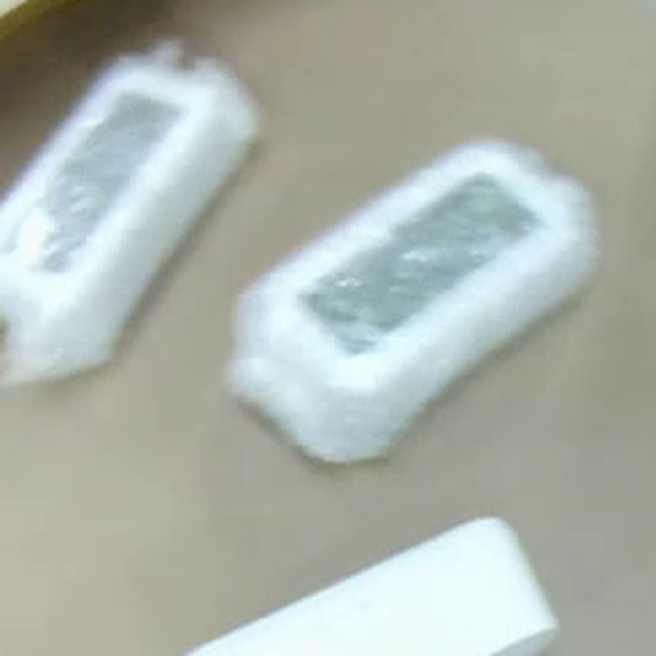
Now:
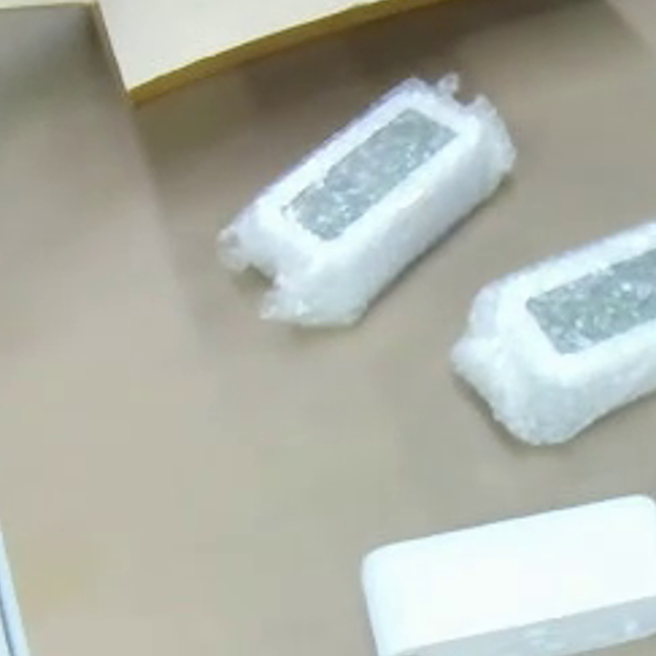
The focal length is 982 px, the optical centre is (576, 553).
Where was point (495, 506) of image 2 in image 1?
[313, 544]
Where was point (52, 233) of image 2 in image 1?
out of view
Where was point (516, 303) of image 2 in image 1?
[288, 303]
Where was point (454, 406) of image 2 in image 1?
[244, 434]
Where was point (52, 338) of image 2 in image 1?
out of view
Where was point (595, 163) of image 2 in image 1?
[357, 104]
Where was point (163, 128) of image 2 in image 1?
out of view
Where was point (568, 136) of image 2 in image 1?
[321, 79]
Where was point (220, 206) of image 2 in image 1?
out of view
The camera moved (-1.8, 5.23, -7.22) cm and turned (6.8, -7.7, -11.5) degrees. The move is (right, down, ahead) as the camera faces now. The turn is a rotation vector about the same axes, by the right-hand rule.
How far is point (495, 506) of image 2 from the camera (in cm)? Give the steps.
Same point in image 1: (313, 544)
Lens distortion: small
Without the rotation = (313, 544) rotated by (-6.8, 7.7, 11.5) degrees = (444, 621)
Shift in y = 621 - 506 = 115 px
Pixels from centre = 621 - 553 = 68 px
Depth = (focal length * move down - pixels from centre * move ahead) / shift = (982 * 5.23 - 68 * (-7.22)) / 115 = (5135.86 - (-490.96)) / 115 = 5626.82 / 115 = 48.9 cm
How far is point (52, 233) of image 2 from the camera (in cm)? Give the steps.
Same point in image 1: out of view, so can't triangulate
Depth by eye ≈ 53.8 cm
